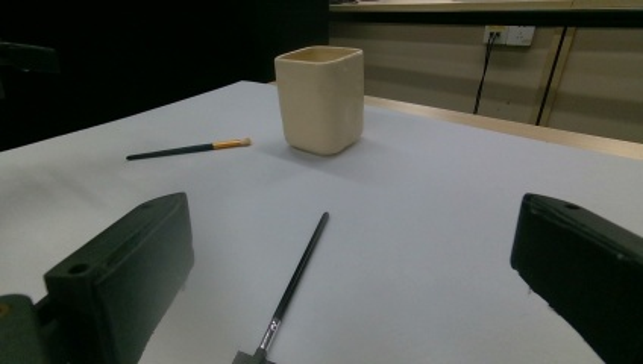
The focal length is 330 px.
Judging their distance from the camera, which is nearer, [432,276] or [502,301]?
[502,301]

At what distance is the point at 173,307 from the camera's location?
0.221 metres

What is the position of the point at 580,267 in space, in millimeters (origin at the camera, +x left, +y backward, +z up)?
(-52, -65, -17)

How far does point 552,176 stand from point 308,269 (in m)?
0.262

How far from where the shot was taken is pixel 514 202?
293mm

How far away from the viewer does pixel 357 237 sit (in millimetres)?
269

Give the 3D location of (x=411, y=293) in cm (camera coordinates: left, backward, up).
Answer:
(-6.1, -21.8, -7.4)

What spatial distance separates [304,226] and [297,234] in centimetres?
1.1

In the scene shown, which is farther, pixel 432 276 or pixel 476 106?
pixel 476 106

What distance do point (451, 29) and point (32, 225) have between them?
59.51 inches

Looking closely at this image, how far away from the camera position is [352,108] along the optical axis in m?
0.379

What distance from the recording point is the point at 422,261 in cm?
24.2

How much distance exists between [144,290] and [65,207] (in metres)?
0.350

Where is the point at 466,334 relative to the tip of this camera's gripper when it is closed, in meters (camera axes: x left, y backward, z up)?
(-0.076, -0.078, -0.081)

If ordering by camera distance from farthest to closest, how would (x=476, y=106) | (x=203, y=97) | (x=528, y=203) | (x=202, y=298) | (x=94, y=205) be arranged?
(x=476, y=106) → (x=203, y=97) → (x=94, y=205) → (x=202, y=298) → (x=528, y=203)

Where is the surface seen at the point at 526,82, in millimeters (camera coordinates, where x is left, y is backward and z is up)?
(-821, -1297, 395)

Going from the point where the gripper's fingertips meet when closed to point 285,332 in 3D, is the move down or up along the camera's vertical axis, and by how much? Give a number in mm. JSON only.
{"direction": "down", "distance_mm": 84}

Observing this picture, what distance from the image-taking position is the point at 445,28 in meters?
1.387

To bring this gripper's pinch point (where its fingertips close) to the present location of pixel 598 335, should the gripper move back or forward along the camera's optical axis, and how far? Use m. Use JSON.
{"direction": "back", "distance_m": 0.049}

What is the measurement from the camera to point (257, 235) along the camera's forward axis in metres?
0.279

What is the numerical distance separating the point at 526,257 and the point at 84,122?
0.918 meters

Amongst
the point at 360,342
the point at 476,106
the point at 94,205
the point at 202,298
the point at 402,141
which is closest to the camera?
the point at 360,342

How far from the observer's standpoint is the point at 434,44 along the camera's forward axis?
1442 mm

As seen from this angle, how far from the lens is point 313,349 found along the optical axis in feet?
0.622

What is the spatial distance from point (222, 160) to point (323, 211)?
170 millimetres

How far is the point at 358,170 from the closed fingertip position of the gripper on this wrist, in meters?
0.251

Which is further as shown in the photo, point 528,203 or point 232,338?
point 232,338
